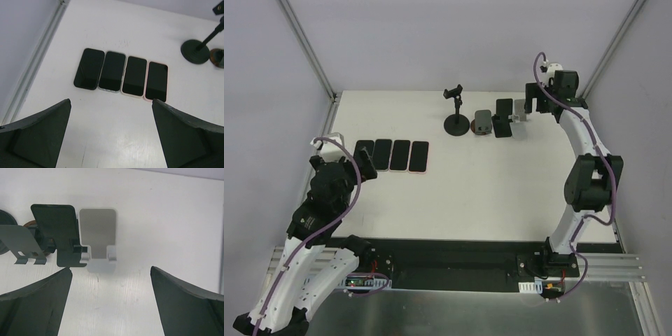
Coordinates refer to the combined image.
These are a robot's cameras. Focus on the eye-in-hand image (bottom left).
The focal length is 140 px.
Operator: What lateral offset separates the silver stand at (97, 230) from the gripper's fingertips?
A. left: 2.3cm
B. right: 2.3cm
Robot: A
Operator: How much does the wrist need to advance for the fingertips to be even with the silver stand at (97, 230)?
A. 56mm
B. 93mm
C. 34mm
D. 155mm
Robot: B
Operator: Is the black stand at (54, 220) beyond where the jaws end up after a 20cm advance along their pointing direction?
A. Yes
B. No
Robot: B
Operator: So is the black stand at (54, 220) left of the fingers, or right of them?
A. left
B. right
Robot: A
